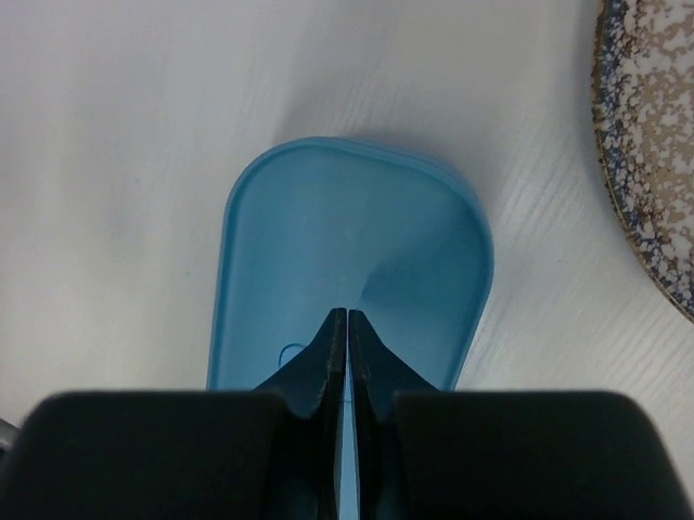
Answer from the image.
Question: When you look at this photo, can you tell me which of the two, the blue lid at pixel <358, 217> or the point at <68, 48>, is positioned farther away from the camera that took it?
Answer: the point at <68, 48>

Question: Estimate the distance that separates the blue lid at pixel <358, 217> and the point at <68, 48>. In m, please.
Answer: 0.186 meters

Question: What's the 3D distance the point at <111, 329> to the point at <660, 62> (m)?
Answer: 0.307 meters

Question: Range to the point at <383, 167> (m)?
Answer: 0.141 meters

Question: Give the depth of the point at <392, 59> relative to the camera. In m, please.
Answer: 0.175 meters

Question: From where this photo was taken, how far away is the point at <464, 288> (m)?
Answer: 0.146 meters

